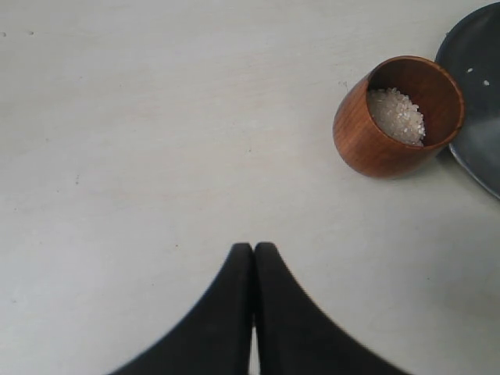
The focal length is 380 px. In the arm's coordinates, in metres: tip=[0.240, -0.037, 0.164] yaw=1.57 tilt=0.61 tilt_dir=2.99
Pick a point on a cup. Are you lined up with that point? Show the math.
Cup: at (375, 144)
Where the gripper would land if lowered vertically: (226, 268)
Offset right in the picture ~ 0.091 m
Offset up in the picture ~ 0.079 m
Picture right, in the arm's axes = (cos(yaw), sin(yaw)) = (cos(1.57), sin(1.57)) = (0.001, 1.000)
Picture up, in the arm's axes = (-sin(yaw), cos(yaw)) = (-1.000, 0.001)
Move = offset right * picture right + offset up * picture up = 0.091 * (0.001, 1.000) + 0.079 * (-1.000, 0.001) = (-0.079, 0.091) m
Target = tip + move = (0.240, -0.037) + (-0.079, 0.091) = (0.161, 0.054) m
Distance to move = sqrt((-0.079)**2 + 0.091**2) = 0.121 m
Lined up (within 0.02 m)? 0.121 >= 0.02, so no
